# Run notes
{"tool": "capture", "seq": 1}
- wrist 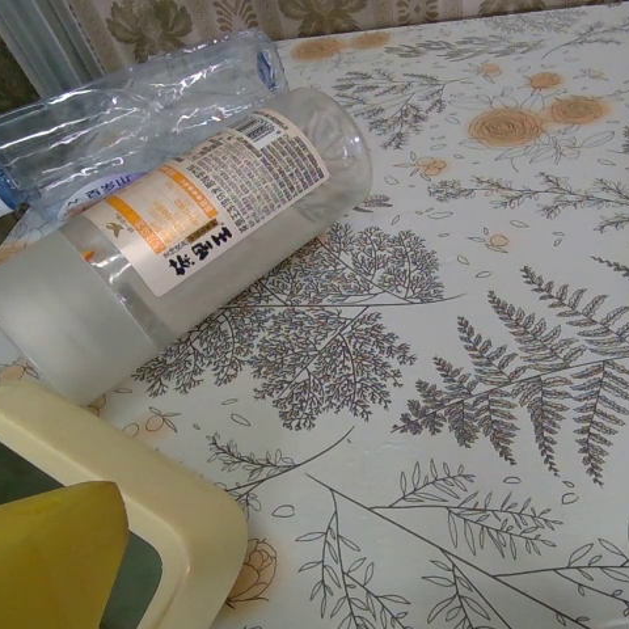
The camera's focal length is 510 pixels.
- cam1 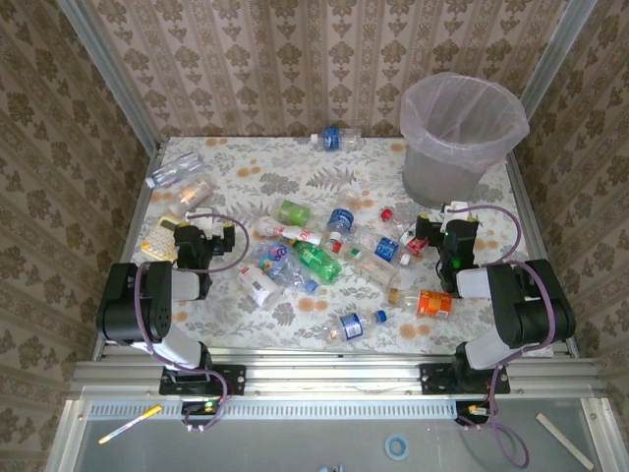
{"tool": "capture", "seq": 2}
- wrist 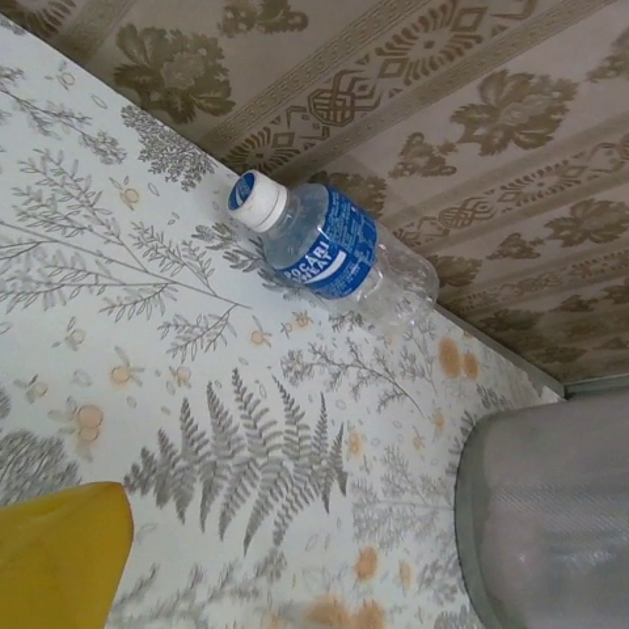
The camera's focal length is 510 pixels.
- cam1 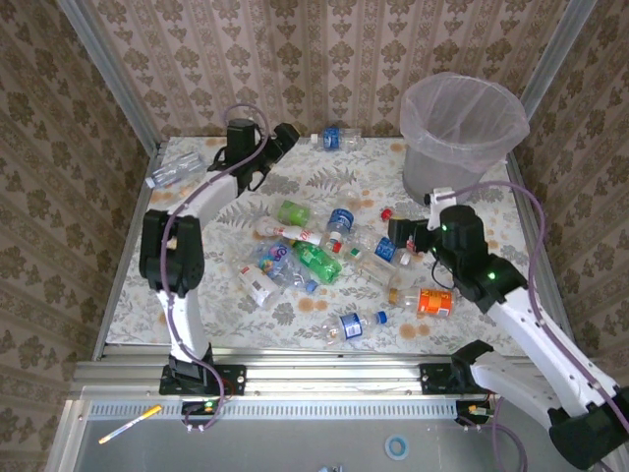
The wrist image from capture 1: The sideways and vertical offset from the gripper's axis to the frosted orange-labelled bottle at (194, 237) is 6.4 cm to the left and 1.7 cm up.
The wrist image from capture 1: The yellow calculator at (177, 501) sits 8.0 cm from the gripper's fingertips.
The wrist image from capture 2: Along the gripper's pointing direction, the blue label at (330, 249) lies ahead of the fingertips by 22.1 cm.
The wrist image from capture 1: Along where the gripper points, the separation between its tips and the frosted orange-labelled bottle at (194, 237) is 10.6 cm.
